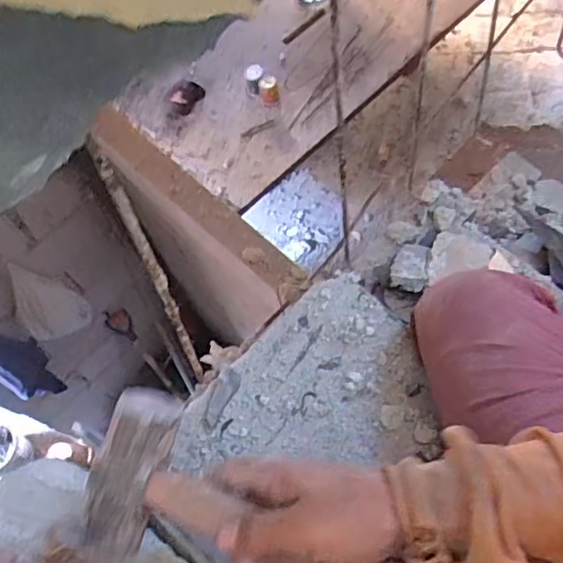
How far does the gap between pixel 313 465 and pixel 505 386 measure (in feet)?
0.740

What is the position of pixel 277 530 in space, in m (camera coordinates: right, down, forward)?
(-0.002, 0.136, 0.307)

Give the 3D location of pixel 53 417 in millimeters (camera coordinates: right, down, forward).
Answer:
(-1011, 612, 2637)

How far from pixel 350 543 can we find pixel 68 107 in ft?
0.814

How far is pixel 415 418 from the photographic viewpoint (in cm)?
56.4

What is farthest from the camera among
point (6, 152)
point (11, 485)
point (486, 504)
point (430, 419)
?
point (430, 419)

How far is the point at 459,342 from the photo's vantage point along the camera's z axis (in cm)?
50.9

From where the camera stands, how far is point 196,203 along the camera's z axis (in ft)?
5.589

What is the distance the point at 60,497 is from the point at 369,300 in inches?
14.07

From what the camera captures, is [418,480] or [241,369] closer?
[418,480]

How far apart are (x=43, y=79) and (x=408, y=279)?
1.877ft

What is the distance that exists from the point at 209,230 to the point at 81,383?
1.367 metres

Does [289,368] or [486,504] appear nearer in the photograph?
[486,504]

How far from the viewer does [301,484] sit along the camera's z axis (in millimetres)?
312

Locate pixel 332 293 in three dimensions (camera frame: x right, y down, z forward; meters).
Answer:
(0.057, 0.013, 0.638)

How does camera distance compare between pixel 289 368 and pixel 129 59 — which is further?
pixel 289 368

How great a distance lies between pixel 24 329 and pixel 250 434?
1.835 meters

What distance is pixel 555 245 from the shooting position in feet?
2.971

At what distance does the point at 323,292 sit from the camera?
0.639m

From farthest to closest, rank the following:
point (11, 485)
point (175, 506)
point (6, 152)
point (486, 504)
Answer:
point (11, 485), point (175, 506), point (486, 504), point (6, 152)

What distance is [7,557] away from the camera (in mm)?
339

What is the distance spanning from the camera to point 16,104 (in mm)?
248

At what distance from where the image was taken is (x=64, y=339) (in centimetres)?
233.9
